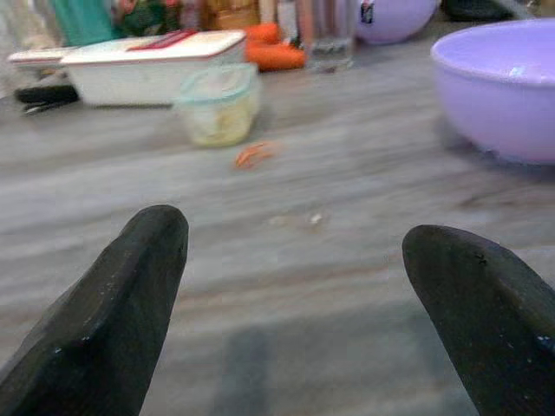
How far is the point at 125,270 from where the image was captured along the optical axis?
6.6cm

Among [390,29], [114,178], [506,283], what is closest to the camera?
[506,283]

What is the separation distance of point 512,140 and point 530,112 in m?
0.02

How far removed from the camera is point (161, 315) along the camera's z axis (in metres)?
0.08

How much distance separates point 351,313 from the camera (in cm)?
14.1

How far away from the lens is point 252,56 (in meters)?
0.44

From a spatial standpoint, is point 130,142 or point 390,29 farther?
point 390,29

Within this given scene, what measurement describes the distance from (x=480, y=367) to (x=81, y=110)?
46.9cm

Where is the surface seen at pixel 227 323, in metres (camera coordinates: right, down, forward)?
(-0.022, 0.047, 0.144)

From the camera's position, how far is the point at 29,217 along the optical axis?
0.755 feet

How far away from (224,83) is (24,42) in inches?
22.48

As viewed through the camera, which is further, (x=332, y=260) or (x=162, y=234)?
(x=332, y=260)

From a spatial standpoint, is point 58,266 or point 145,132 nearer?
point 58,266

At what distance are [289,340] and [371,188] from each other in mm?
112

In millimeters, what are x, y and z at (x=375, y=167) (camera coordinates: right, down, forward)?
(62, -27, 231)

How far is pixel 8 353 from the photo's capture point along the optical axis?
0.14 m

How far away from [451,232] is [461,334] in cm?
2.4

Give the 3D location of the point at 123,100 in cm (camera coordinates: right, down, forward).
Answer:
(-18.0, -12.3, 39.9)

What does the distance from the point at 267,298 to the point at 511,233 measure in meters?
0.12

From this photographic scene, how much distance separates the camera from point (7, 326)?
0.514ft

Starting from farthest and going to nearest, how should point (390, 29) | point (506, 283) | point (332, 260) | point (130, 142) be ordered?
point (390, 29), point (130, 142), point (332, 260), point (506, 283)

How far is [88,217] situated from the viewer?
0.727ft

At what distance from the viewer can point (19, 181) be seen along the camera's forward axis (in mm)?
277
